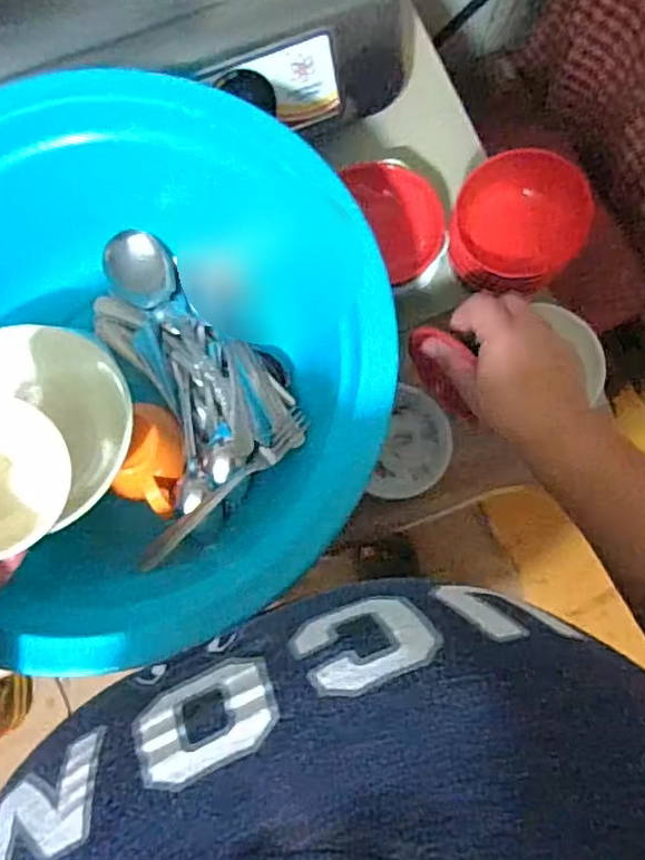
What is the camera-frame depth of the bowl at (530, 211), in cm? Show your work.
Edges: (450, 220), (593, 220)
True size across the line of sight ≈ 12.1 cm
Apparent size = 593 - 450 = 143 px
Focal length ≈ 660 px
Distance from the camera = focal length × true size / apparent size = 660 × 12.1 / 143 = 55.8 cm
